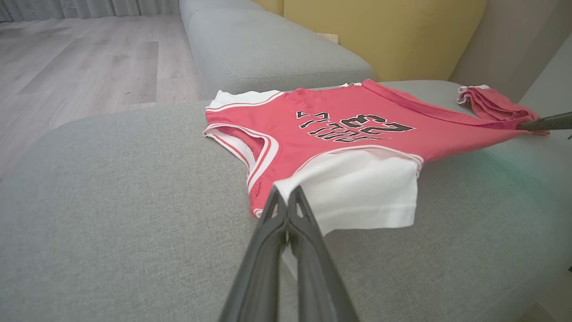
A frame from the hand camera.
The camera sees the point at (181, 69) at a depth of 148.8 centimeters.
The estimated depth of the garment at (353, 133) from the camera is 32.6 centimeters.
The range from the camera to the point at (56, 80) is 123.7 centimeters.
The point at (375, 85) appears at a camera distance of 48.7 centimeters.
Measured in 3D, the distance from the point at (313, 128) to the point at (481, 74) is 88.2 centimeters.
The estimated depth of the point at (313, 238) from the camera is 7.3 centimeters.
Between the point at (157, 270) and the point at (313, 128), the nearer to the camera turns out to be the point at (157, 270).
